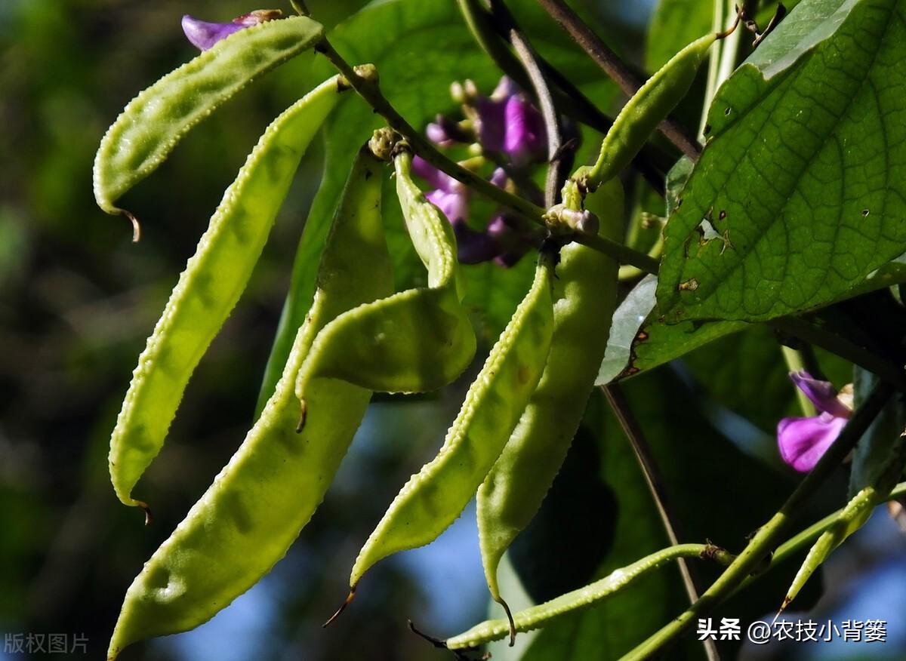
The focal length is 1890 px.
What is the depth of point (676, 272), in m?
0.333
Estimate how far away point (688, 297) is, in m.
0.334
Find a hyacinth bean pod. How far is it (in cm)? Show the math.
Location: (553, 385)
Edges: (492, 596), (619, 182)
Size in the image = √((619 - 492)² + (596 - 182)²) = 433 px
Physical size ≈ 7.7 cm
Distance from the camera = focal length · physical size / size in the image = 1890 · 7.7 / 433 = 33.6 cm
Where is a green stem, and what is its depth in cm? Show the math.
Location: (466, 175)
Edges: (318, 50), (653, 272)
Size in the image = √((653 - 318)² + (272 - 50)²) = 402 px
Physical size ≈ 6.9 cm
Distance from the camera = focal length · physical size / size in the image = 1890 · 6.9 / 402 = 32.4 cm
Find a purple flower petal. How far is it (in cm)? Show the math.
Location: (522, 131)
Edges: (518, 96), (527, 162)
Size in the image = √((527 - 518)² + (162 - 96)²) = 67 px
Physical size ≈ 1.5 cm
Distance from the camera = focal length · physical size / size in the image = 1890 · 1.5 / 67 = 42.3 cm
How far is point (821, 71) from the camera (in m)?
0.327
